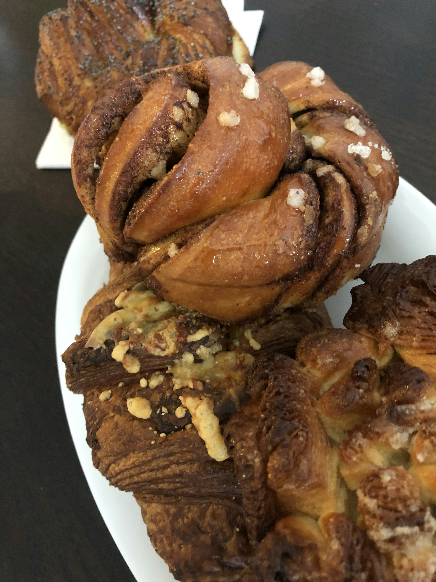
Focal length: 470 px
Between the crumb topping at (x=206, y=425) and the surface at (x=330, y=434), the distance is forty-one millimetres.
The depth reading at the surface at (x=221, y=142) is one hundred forty-five millimetres.
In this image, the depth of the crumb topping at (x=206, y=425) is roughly one hundred sixty millimetres.
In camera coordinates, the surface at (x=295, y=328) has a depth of one hundred eighty-three millimetres.
